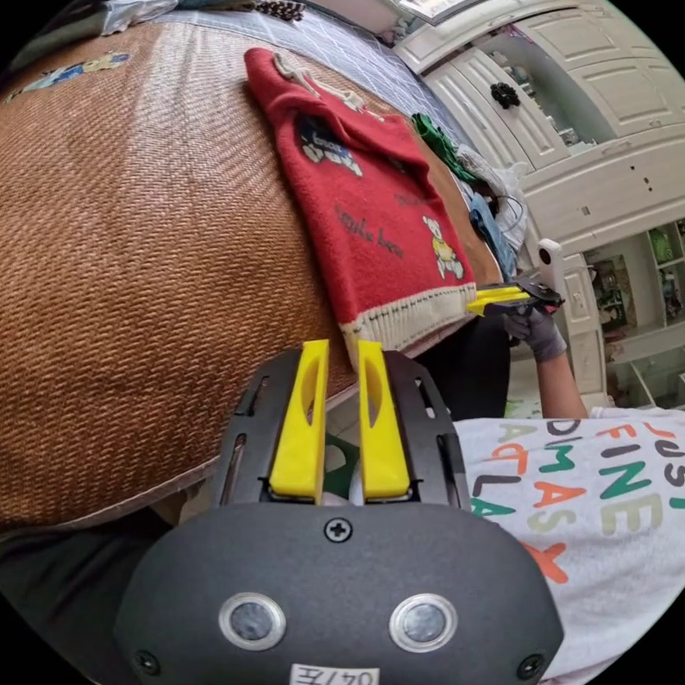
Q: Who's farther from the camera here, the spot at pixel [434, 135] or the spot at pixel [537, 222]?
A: spot at pixel [537, 222]
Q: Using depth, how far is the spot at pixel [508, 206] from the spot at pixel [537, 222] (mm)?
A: 424
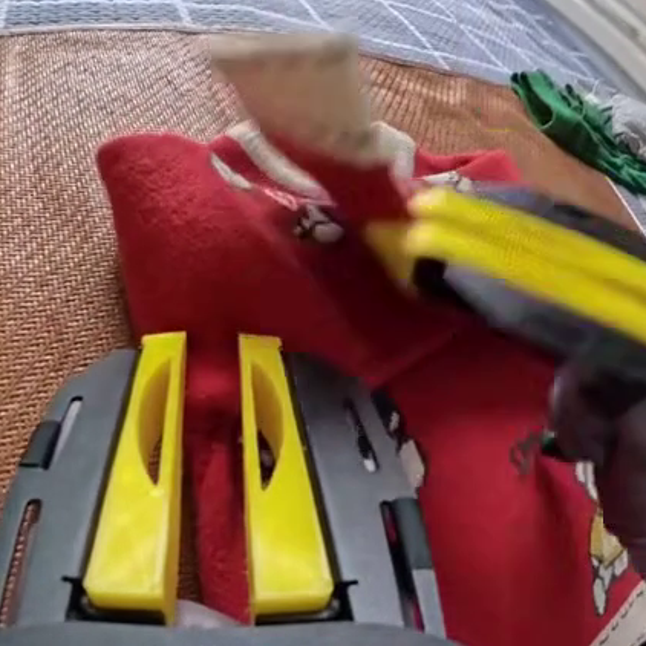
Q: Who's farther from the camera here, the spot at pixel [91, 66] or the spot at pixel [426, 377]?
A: spot at pixel [91, 66]
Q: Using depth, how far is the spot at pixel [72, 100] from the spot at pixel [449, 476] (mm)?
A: 461
